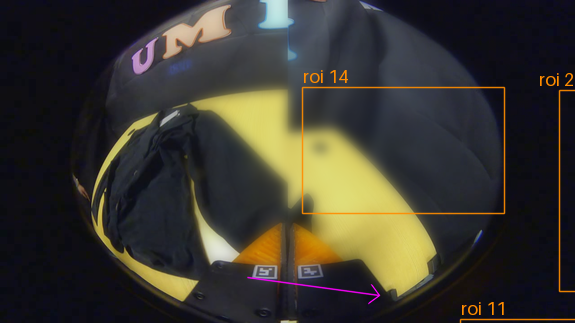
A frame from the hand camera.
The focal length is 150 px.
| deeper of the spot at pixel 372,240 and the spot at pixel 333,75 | The spot at pixel 333,75 |
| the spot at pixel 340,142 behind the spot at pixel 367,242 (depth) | 281 mm |
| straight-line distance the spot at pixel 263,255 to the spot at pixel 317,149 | 443 mm |
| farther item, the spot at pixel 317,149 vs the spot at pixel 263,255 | The spot at pixel 317,149 |
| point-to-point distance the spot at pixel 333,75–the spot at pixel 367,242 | 659 mm |
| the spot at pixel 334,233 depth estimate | 259 mm |
